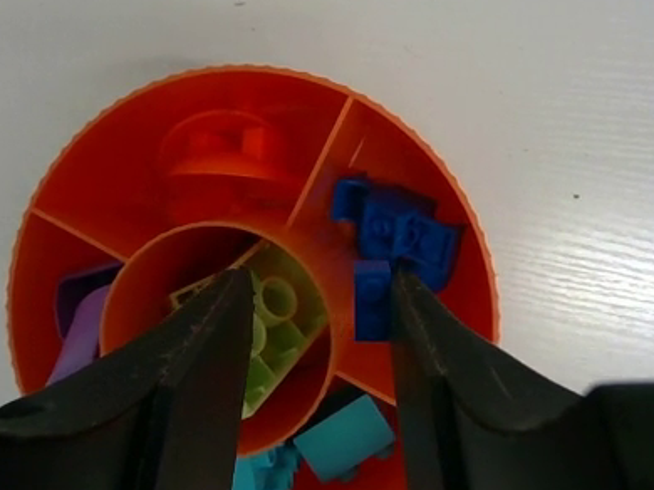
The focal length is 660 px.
Question: Check whether the end effector's approach axis comes within 26 mm of the legos at (391, 240). Reply YES or NO.
Answer: NO.

Question: The orange bowl at (81, 170) closer than 70 mm to the fingertips? Reply YES or NO.
Answer: NO.

Question: What's the depth to the legos at (391, 240) (mm)?
Answer: I'd say 216 mm.

